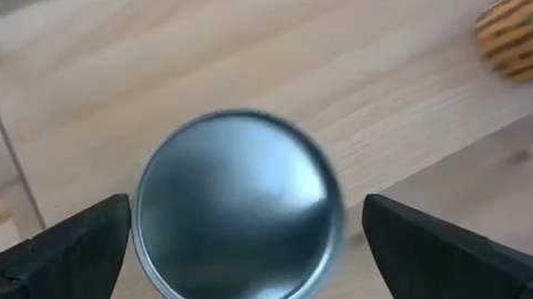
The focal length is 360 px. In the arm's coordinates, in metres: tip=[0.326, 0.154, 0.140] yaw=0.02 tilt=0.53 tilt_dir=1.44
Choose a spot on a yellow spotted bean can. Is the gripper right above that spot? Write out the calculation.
Yellow spotted bean can: pixel (522, 22)
Going straight down, the gripper lands at: (218, 209)
Error right in the image ≈ 0.172 m
Error up in the image ≈ 0.106 m
Image right, in the arm's axes = (cos(yaw), sin(yaw)) = (cos(0.02), sin(0.02)) = (1.000, 0.020)
Image up, in the arm's axes = (-sin(yaw), cos(yaw)) = (-0.020, 1.000)
Move = error right · image right + error up · image up = 0.172 · (1.000, 0.020) + 0.106 · (-0.020, 1.000) = (0.170, 0.109) m
Goal = tip + move = (0.326, 0.154) + (0.170, 0.109) = (0.496, 0.263) m
Length of the move = √(0.170² + 0.109²) = 0.202 m
Lined up (within 0.02 m)? 0.202 ≥ 0.02, so no
